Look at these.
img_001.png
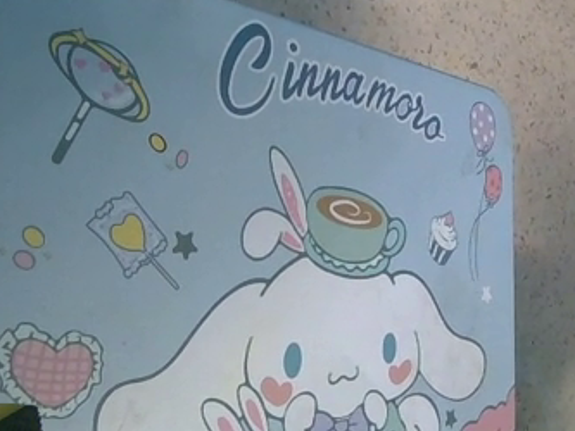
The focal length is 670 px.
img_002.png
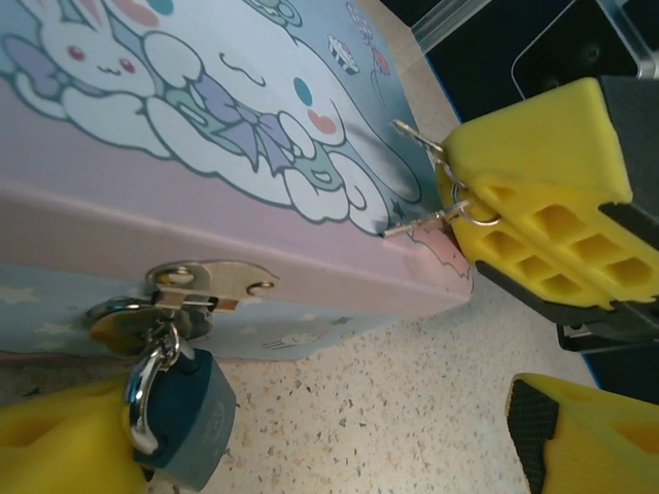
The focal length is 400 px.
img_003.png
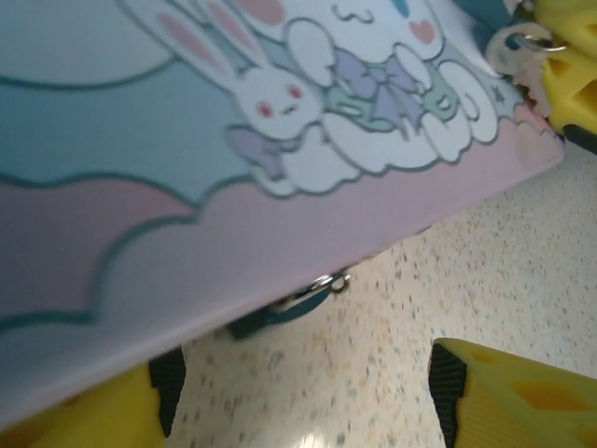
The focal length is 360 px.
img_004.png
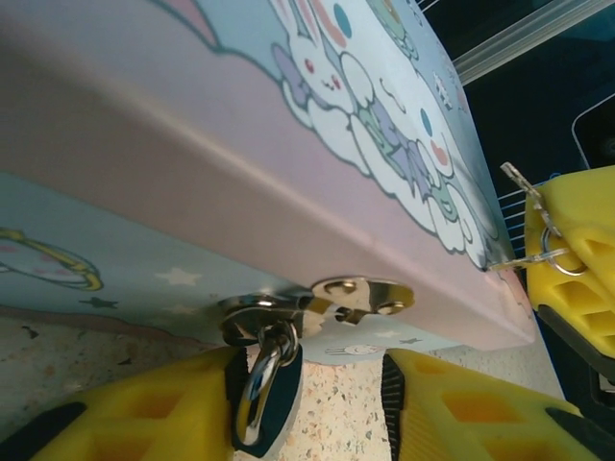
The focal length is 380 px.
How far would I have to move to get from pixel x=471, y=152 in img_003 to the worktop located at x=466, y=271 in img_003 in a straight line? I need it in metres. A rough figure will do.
Straight line: 0.13 metres.
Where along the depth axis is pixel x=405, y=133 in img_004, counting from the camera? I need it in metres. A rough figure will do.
Close to 0.08 metres.
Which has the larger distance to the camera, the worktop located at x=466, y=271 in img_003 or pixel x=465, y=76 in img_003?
The worktop located at x=466, y=271 in img_003 is further.
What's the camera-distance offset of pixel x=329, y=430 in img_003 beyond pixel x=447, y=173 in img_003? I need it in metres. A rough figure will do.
Close to 0.04 metres.
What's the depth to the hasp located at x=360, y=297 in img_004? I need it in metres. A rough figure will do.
It's 0.06 metres away.
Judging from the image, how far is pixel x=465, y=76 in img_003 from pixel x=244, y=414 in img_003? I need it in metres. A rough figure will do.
They're about 0.11 metres apart.
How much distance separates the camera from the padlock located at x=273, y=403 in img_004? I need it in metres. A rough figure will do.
0.08 metres from the camera.
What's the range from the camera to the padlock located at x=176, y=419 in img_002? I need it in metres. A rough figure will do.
About 0.08 metres from the camera.
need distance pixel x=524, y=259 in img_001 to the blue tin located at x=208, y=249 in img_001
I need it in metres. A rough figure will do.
Around 0.27 metres, point to point.
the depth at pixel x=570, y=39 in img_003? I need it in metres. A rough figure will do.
0.08 metres, roughly.
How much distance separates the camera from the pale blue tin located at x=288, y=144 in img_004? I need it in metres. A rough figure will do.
Depth: 0.04 metres.
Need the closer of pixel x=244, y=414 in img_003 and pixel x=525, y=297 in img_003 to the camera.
Pixel x=244, y=414 in img_003.
